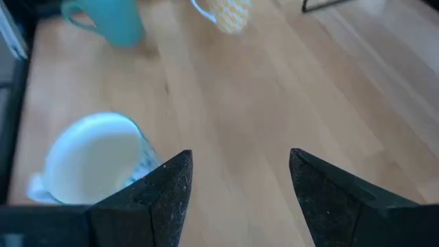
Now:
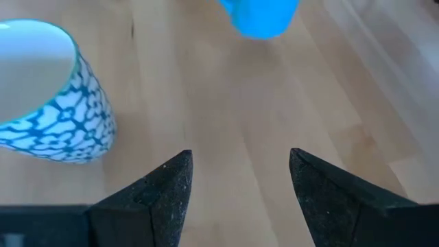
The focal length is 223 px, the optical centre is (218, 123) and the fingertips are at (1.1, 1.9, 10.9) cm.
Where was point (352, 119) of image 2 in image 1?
[373, 146]
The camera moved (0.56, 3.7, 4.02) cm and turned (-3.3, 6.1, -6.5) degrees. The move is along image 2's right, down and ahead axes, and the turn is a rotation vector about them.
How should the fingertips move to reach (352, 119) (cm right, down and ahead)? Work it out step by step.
Match in image 1: (373, 146)
Lens distortion: small
Without the rotation = (373, 146) rotated by (3.3, -6.1, 6.5) degrees = (337, 147)
Shift in y = 147 − 119 = 28 px
Pixels from centre = 147 − 123 = 24 px
Depth = (focal length × move down − pixels from centre × move ahead) ÷ shift = (223 × 3.7 − 24 × 4.02) ÷ 28 = (825.1 − 96.48) ÷ 28 = 728.62 ÷ 28 = 26.0 cm
Right of the camera = (x − centre x) × depth ÷ focal length = (352 − 218) × 26.0 ÷ 223 = 15.6 cm
Down from the camera = (y − centre y) × depth ÷ focal length = (119 − 123) × 26.0 ÷ 223 = -0.5 cm
Offset = (right, down, depth) − fingertips = (15.6, -0.5, 26.0) − (1.1, 1.9, 10.9) = (14.5, -2.4, 15.1) cm
Between the fingers? no
